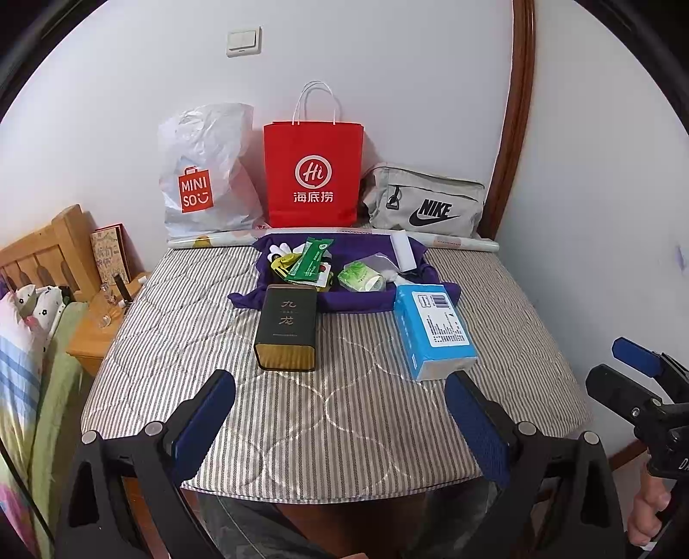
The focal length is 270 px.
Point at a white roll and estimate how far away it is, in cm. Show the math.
Location: (403, 252)
Endpoints: (398, 231), (408, 271)
Size in the image = √((408 − 398)² + (271 − 231)²) = 41 px
Real size ≈ 8.1 cm
Depth = focal length × real size ÷ size in the image = 270 × 8.1 ÷ 41 = 53.3 cm
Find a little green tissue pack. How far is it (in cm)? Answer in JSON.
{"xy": [361, 277], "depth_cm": 48.3}
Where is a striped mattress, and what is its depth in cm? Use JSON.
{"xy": [345, 430], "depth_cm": 30.7}
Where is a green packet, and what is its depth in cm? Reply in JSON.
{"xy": [311, 259], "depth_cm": 48.2}
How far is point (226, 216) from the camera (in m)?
0.56
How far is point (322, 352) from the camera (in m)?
0.40
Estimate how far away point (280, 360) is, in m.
0.35
